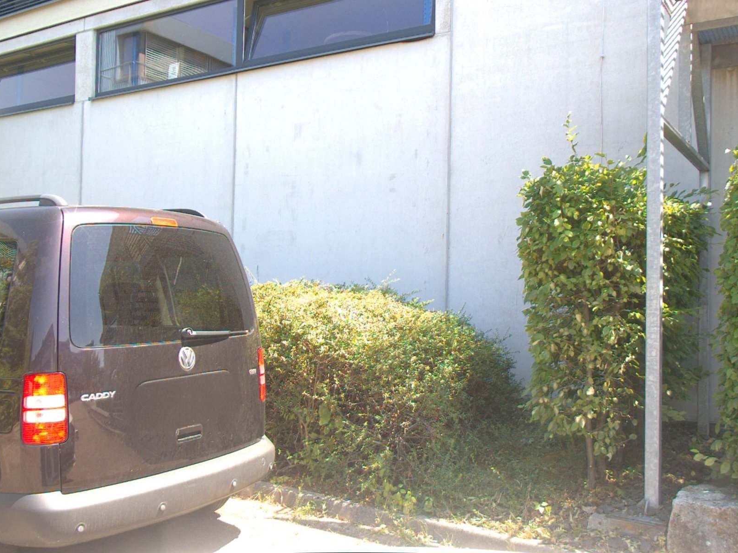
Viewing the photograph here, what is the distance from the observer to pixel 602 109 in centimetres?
667

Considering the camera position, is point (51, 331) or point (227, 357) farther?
point (227, 357)

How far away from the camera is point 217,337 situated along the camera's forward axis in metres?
3.96

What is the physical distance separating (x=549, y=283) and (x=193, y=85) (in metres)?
6.21

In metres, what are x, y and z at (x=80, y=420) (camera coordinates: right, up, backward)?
(-1.28, -0.60, -3.26)

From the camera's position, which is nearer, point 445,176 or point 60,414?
point 60,414

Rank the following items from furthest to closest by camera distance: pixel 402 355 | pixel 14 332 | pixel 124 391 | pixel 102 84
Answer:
pixel 102 84 > pixel 402 355 > pixel 124 391 > pixel 14 332

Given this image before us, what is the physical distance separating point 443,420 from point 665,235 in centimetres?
191

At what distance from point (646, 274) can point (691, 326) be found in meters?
0.81

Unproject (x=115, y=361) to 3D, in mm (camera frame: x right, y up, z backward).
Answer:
(-1171, -376, -3413)

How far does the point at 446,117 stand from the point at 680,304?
3.46m

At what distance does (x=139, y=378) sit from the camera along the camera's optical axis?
3431mm

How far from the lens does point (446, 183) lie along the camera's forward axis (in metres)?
7.45

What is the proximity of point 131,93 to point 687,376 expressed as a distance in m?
7.74

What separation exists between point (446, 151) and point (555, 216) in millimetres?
3060

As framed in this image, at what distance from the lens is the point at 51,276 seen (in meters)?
3.30

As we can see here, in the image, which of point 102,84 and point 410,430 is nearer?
point 410,430

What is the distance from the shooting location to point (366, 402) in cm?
548

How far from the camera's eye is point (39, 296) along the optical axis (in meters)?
3.20

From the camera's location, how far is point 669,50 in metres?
4.33

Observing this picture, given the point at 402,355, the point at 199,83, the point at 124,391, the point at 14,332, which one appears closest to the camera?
the point at 14,332

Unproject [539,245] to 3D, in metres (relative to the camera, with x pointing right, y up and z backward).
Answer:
(1.04, 0.18, -4.58)

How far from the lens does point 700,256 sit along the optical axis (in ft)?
16.6
